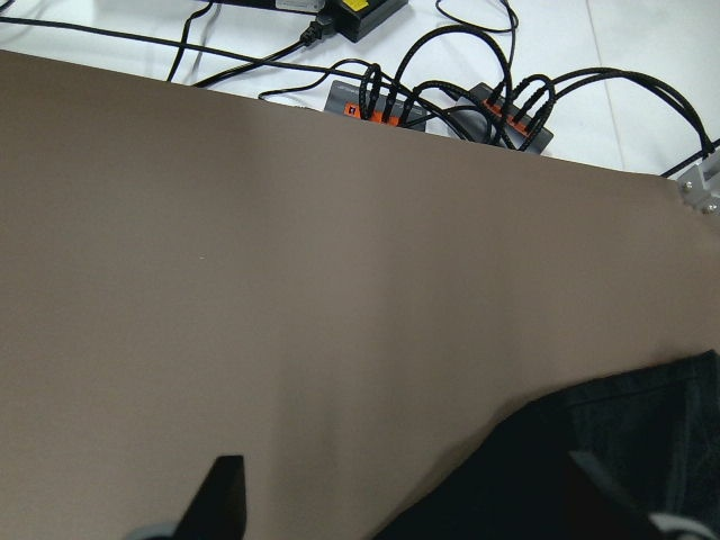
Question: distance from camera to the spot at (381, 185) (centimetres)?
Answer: 35.9

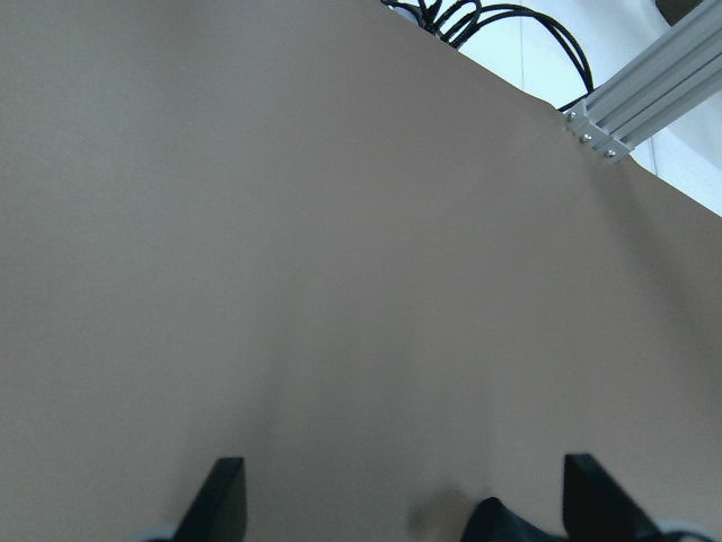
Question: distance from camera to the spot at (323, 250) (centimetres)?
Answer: 31.4

